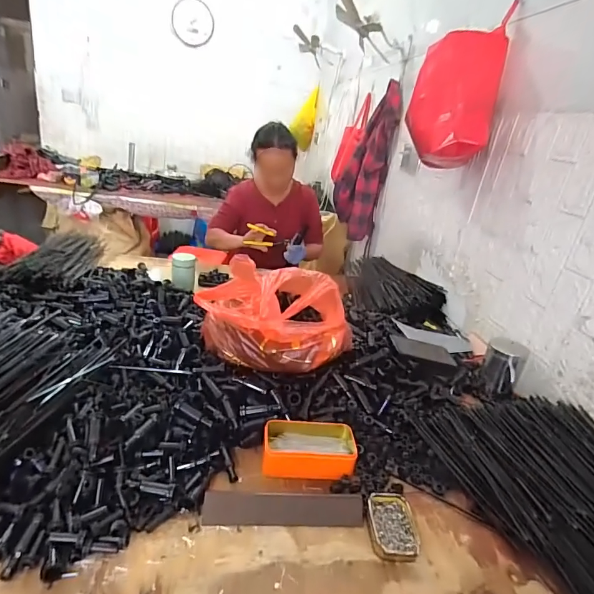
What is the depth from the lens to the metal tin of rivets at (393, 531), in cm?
54.5
